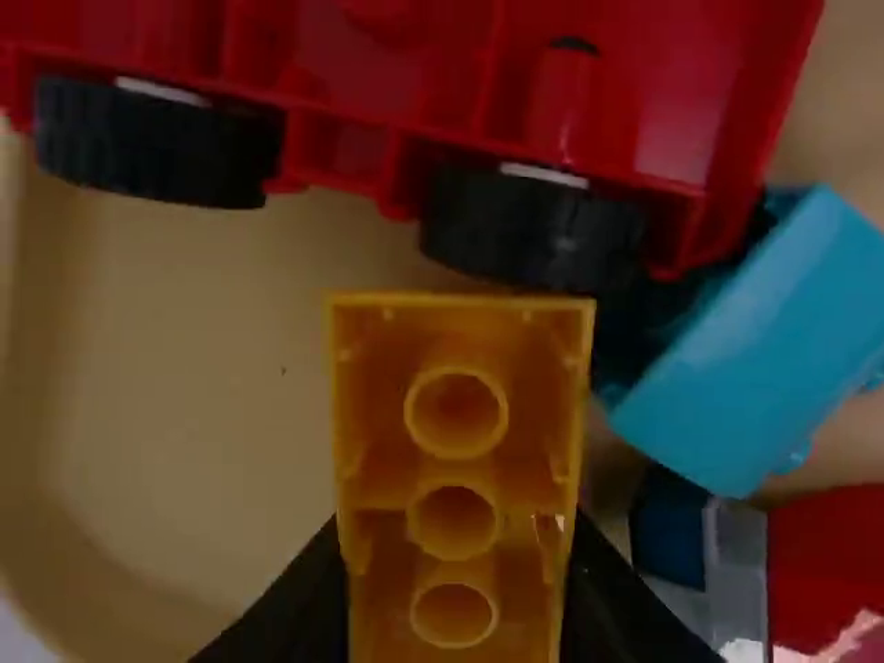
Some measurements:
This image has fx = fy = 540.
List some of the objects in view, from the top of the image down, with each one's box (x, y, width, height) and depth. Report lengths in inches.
beige plastic bin: [0, 0, 884, 663]; 4.2 in
light blue toy brick: [611, 186, 273, 311]; 2.3 in
dark blue toy brick: [630, 467, 79, 124]; 3.2 in

